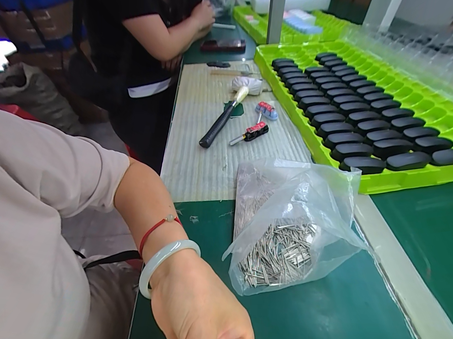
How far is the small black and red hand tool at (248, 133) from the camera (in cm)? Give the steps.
Edge pixels: (229, 145), (267, 125)
Actual span across the line of sight ≈ 8.7 cm
Apparent span = √((267 - 229)² + (145 - 125)²) = 43 px
Focal length ≈ 200 px
Distance from the camera = focal length · actual span / apparent span = 200 · 8.7 / 43 = 40.5 cm
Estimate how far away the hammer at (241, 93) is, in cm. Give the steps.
Edge pixels: (260, 79), (199, 144)
Actual span across the line of sight ≈ 20.2 cm
Apparent span = √((260 - 199)² + (144 - 79)²) = 89 px
Distance from the camera = focal length · actual span / apparent span = 200 · 20.2 / 89 = 45.4 cm
